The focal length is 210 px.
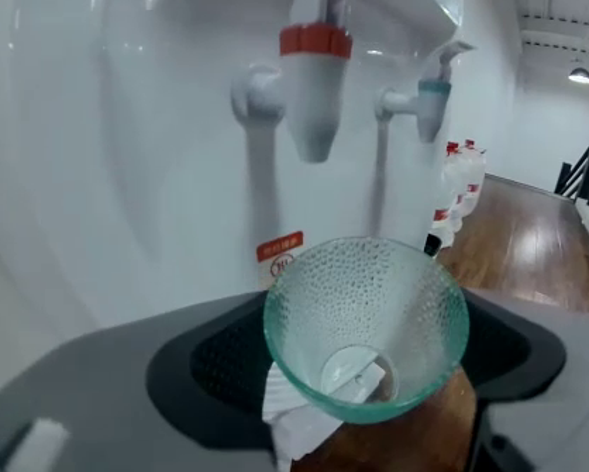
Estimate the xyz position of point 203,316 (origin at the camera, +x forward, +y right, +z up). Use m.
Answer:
(0.079, -0.033, -0.029)

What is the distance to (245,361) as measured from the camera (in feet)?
0.28

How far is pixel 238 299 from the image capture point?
94 mm

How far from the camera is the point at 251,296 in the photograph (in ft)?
0.32

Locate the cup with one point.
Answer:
[367,326]

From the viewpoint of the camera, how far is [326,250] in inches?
3.90

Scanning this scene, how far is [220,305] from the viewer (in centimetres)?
8.9

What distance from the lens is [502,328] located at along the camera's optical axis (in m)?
0.05

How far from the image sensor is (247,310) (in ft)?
0.28

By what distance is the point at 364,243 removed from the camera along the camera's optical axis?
0.10 m
